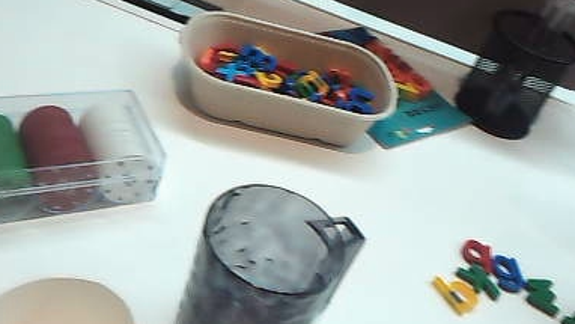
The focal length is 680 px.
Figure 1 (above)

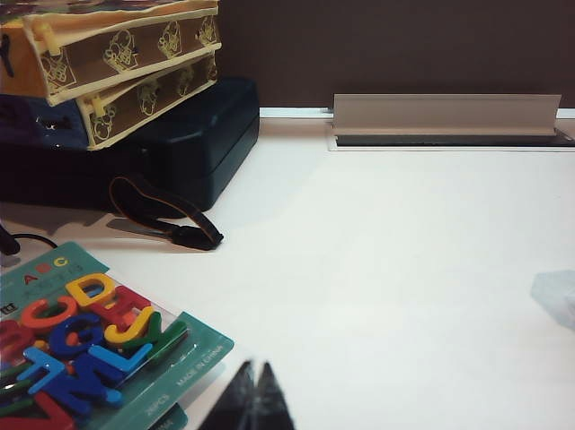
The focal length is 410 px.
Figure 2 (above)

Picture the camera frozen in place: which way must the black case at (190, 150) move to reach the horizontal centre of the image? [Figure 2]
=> Right.
